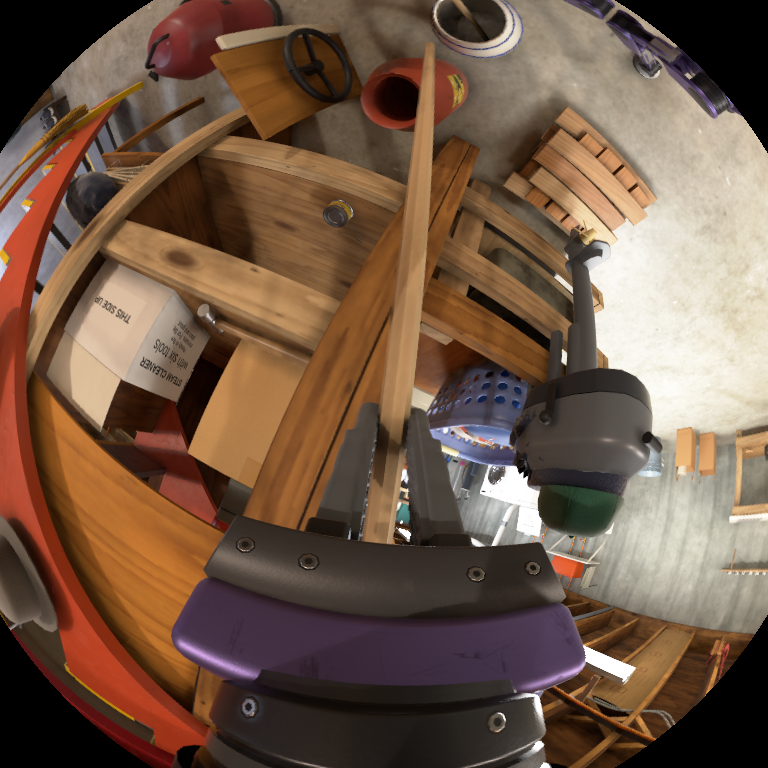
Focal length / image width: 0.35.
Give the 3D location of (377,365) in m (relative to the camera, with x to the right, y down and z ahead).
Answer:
(-0.009, -0.026, 0.385)

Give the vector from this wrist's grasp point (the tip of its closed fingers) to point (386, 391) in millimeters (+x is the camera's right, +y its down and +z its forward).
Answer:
(-4, -17, -20)

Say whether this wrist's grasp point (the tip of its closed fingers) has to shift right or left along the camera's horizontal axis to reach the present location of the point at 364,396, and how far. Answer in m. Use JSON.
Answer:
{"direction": "left", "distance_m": 0.032}

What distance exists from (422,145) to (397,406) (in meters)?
0.214

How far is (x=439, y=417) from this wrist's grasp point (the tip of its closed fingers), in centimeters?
80.2

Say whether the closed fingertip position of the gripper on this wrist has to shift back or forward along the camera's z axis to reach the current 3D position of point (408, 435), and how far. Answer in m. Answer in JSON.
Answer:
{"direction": "back", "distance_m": 0.021}

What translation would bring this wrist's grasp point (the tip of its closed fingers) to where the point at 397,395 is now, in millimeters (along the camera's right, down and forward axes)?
(2, -15, -22)

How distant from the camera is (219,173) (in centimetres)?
53.7

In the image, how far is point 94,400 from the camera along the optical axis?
316 millimetres

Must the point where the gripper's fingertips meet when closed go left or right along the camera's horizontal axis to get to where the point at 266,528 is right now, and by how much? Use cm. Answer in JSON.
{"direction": "left", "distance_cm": 3.3}

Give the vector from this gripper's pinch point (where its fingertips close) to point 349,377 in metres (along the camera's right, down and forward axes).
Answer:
(-0.053, -0.030, 0.203)

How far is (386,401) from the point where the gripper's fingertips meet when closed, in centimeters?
2.4

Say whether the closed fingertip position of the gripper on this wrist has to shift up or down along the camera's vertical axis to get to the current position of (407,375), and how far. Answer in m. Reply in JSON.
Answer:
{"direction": "up", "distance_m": 0.025}

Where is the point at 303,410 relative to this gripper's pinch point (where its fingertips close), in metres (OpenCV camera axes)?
(-0.111, 0.014, 0.176)

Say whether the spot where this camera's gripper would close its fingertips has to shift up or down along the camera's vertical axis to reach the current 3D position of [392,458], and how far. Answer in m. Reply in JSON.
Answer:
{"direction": "down", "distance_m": 0.019}

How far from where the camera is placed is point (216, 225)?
784 mm

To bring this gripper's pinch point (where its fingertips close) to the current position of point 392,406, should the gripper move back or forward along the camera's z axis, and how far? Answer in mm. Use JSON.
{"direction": "back", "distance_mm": 23}

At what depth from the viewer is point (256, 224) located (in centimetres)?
74.1
